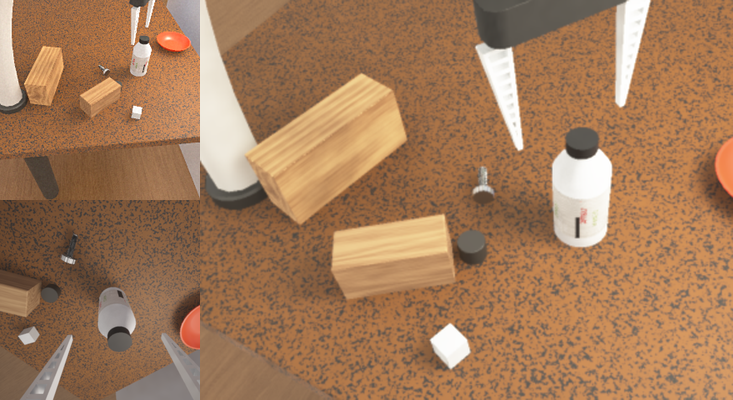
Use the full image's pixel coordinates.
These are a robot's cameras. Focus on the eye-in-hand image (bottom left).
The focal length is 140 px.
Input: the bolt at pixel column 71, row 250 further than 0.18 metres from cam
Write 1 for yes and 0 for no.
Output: 1
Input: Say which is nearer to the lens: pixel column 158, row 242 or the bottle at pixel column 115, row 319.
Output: bottle at pixel column 115, row 319
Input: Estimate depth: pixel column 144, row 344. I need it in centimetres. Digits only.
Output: 32.7
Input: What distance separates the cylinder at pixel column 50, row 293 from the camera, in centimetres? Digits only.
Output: 25.6
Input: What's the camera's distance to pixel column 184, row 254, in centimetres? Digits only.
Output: 24.4
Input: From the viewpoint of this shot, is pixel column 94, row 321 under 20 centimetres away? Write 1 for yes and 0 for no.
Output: 0
